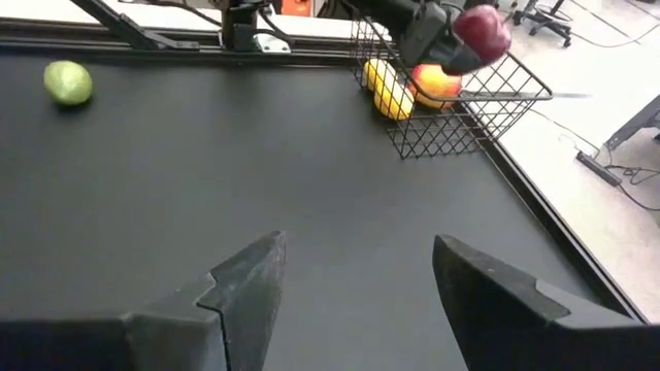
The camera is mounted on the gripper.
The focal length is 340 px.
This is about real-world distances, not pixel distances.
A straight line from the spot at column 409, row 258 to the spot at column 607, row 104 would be 344 centimetres long.
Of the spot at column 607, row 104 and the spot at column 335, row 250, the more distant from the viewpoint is the spot at column 607, row 104.
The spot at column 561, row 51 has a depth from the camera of 337 centimetres.
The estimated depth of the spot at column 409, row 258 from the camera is 38 centimetres.
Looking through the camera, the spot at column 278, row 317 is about 31 centimetres away.
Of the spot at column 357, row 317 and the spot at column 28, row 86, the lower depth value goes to the spot at column 357, row 317.
